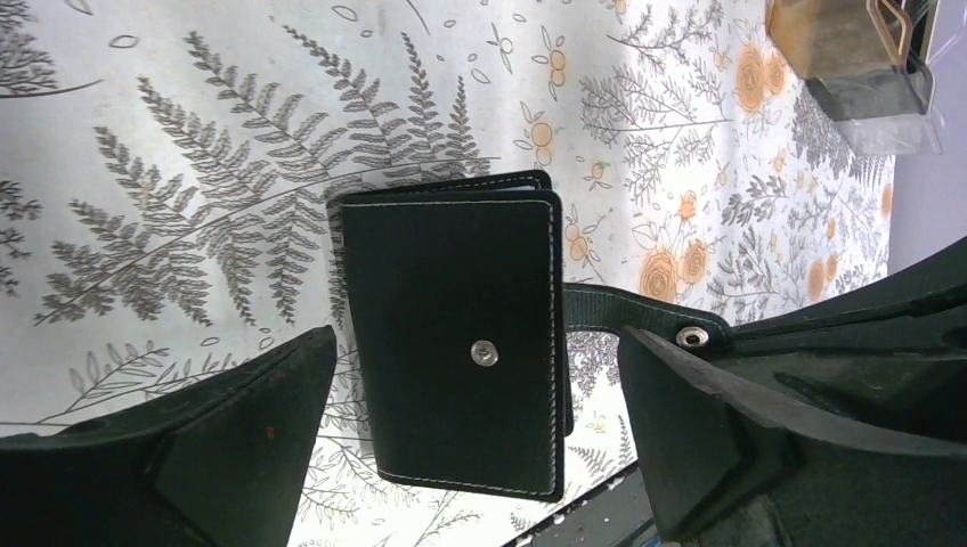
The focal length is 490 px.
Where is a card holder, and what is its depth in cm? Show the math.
Pixel: (452, 244)
Endpoints: (358, 350), (564, 334)
Size in pixels = √((564 - 358)² + (350 - 334)²) = 207 px
Real size ≈ 7.1 cm
Depth = focal length × real size / size in pixels = 490 × 7.1 / 207 = 16.8 cm
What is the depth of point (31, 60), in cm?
12.2
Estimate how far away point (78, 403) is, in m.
0.134
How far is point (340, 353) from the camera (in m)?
0.180
